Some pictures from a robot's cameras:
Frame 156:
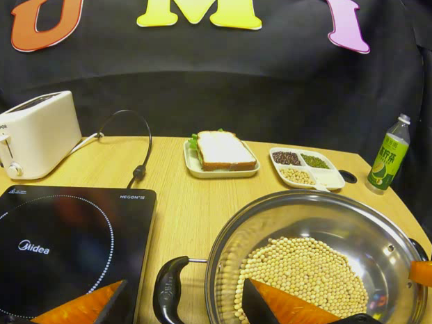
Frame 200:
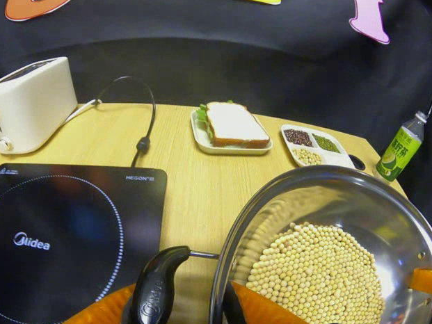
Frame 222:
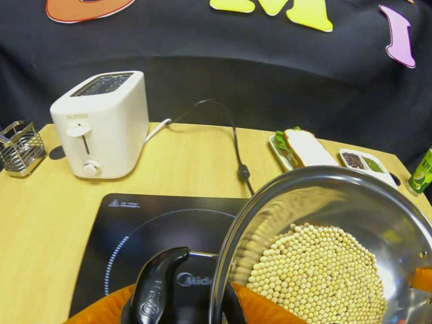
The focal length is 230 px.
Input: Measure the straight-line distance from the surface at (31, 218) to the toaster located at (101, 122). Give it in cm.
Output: 20.6 centimeters
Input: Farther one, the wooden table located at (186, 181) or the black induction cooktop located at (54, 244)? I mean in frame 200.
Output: the wooden table
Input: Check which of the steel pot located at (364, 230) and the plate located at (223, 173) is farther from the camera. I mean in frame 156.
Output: the plate
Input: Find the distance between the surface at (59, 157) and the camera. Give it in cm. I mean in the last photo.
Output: 37.7 centimeters
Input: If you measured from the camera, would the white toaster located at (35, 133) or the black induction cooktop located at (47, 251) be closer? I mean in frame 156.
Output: the black induction cooktop
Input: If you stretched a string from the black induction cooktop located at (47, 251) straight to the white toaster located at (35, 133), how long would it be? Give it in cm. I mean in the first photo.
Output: 27.7 centimeters
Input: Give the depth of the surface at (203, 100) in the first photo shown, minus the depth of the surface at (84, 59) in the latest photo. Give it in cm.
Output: 16.1 centimeters
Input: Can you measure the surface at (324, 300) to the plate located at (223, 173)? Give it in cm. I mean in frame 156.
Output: 29.0 centimeters
